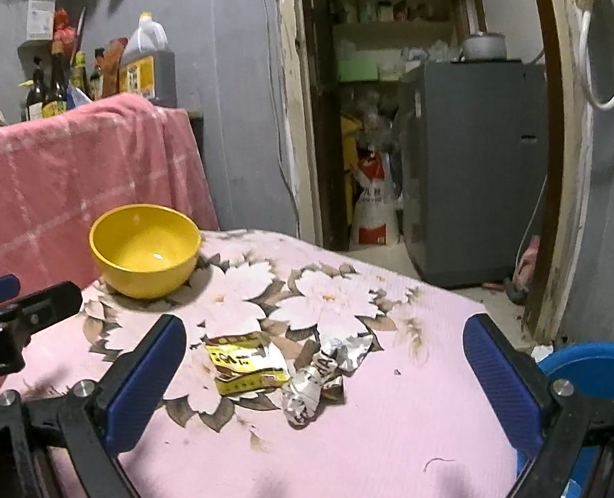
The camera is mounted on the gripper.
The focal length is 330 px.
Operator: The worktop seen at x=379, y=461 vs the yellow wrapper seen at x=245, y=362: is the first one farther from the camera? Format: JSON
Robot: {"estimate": false}
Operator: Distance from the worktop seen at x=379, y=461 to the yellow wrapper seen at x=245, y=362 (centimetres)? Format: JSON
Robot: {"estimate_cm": 13.5}
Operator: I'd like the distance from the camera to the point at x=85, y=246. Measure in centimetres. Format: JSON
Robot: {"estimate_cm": 37.0}
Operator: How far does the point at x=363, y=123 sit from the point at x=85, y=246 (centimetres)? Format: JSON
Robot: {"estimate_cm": 146.7}
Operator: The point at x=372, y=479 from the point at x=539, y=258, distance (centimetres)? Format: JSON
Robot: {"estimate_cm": 91.8}
